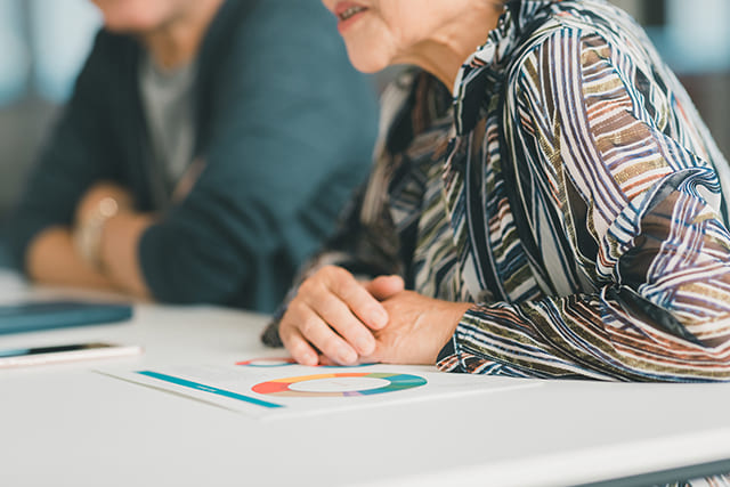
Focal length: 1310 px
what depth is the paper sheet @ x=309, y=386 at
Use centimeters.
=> 98.0
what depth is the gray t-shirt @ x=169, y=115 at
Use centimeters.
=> 196.5
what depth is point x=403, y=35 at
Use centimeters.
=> 117.5
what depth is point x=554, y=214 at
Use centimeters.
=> 103.7
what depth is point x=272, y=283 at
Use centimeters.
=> 177.5
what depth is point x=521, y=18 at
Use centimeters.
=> 111.1
